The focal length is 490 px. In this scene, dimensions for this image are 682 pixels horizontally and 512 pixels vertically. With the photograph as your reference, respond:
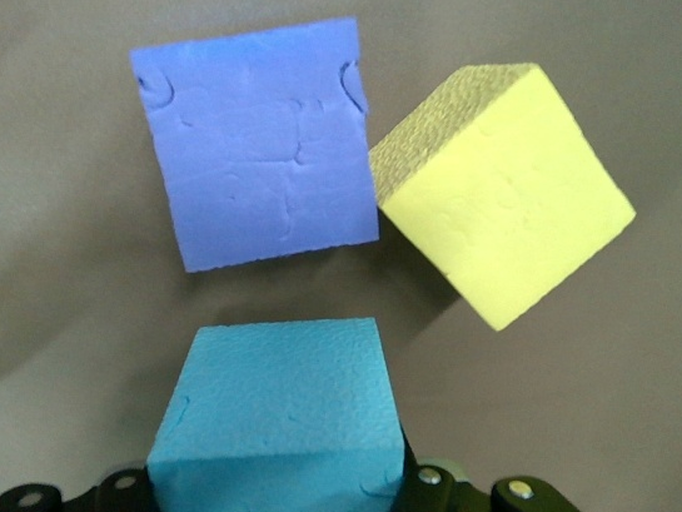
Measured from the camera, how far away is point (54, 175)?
179mm

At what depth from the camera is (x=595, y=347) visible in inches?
9.58

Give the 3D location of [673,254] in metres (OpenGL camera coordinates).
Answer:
(0.156, 0.001, -0.231)

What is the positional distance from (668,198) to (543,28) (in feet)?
0.32

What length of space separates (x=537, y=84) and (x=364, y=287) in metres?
0.11

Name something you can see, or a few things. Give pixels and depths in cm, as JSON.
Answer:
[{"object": "yellow block", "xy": [507, 193], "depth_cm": 14.7}, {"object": "light blue block", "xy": [280, 433], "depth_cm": 11.2}, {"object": "purple block", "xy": [255, 138], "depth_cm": 12.9}]

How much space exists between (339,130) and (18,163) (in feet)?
0.42

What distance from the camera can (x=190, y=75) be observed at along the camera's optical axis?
0.398ft

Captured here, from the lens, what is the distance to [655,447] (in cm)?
27.4

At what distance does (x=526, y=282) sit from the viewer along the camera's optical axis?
0.520 feet

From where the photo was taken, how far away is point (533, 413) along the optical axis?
253 millimetres

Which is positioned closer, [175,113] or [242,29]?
[175,113]

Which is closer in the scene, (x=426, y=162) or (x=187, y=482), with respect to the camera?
(x=187, y=482)

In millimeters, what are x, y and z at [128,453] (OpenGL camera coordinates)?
(-102, -95, -228)

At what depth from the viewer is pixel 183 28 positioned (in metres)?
0.17

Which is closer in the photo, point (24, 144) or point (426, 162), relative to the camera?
point (426, 162)

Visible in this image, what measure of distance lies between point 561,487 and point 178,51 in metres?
0.29

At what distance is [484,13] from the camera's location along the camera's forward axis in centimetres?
18.2
